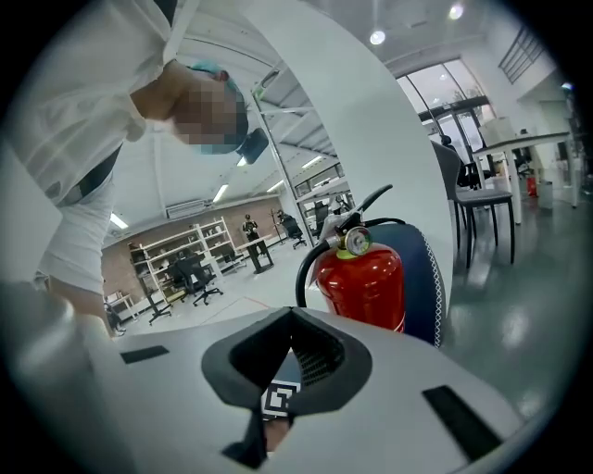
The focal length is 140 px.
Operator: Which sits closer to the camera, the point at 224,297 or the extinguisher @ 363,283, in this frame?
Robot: The extinguisher @ 363,283
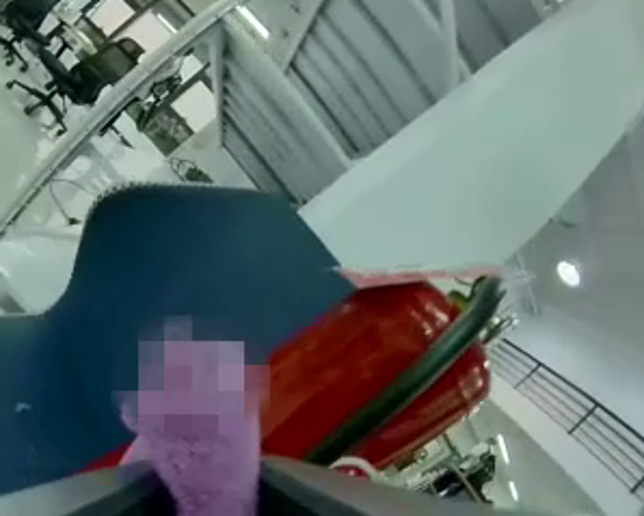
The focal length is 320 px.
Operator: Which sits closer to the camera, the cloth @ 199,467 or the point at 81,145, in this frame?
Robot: The cloth @ 199,467
